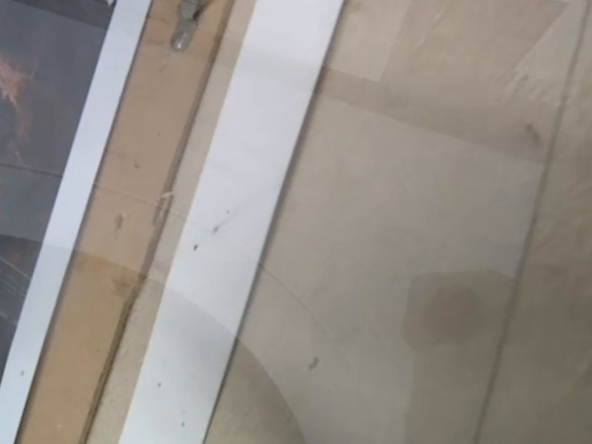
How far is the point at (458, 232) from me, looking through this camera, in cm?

I'd say 11 centimeters.

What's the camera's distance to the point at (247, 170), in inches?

Maybe 5 inches.

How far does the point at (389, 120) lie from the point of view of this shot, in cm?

Close to 12 centimeters.

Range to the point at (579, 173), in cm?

11 centimeters.

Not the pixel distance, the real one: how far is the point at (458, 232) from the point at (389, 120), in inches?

Approximately 1 inch.

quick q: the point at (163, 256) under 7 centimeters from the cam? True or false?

false

